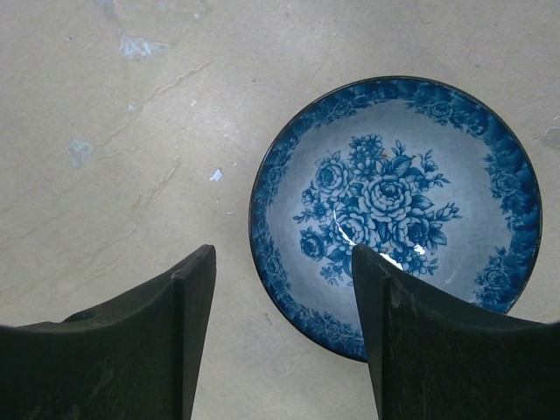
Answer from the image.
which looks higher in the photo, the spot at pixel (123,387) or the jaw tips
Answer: the jaw tips
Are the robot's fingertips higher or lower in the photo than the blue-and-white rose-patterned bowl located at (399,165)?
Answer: lower
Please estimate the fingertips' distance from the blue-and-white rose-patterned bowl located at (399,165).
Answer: roughly 77 mm
